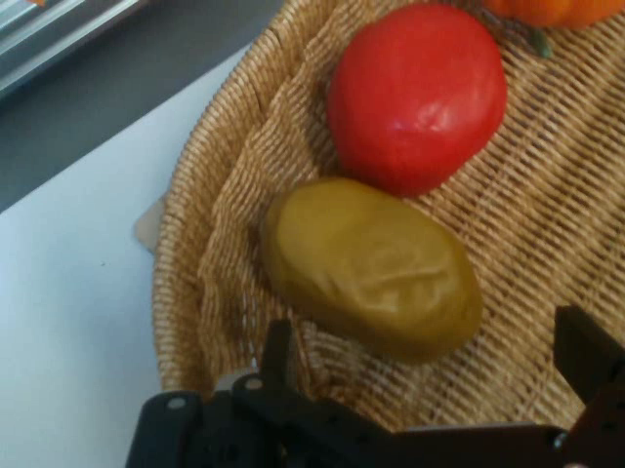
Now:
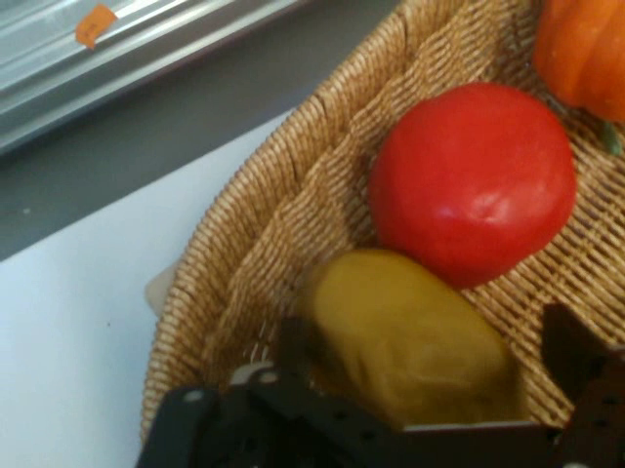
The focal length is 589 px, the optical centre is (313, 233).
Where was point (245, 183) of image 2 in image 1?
[216, 116]
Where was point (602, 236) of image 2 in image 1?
[538, 133]
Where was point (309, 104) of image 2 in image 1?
[264, 37]
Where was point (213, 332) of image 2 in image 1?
[204, 253]
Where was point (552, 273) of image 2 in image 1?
[496, 171]
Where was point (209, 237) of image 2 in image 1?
[190, 168]
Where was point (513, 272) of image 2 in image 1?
[461, 174]
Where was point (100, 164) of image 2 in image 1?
[66, 117]
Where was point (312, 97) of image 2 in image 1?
[266, 31]
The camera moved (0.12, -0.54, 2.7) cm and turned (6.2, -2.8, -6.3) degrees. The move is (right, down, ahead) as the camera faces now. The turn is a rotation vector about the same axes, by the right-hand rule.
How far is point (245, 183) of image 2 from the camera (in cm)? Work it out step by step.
In image 1: (216, 116)
Lens distortion: small
Without the rotation = (216, 116) rotated by (-6.2, 2.8, 6.3) degrees = (256, 173)
Disparity in x = 256 - 245 = 11 px
Pixels from centre = 256 - 313 = -57 px
Depth = (focal length × move right - pixels from centre × move ahead) / disparity = (589 × 0.12 - (-57) × 2.7) / 11 = (70.68 - (-153.9)) / 11 = 224.58 / 11 = 20.4 cm
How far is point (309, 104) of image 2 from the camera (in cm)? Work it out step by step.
In image 1: (264, 37)
Lens distortion: small
Without the rotation = (264, 37) rotated by (-6.2, 2.8, 6.3) degrees = (312, 103)
Disparity in x = 312 - 309 = 3 px, too small to triangulate
Depth ≈ 21.0 cm
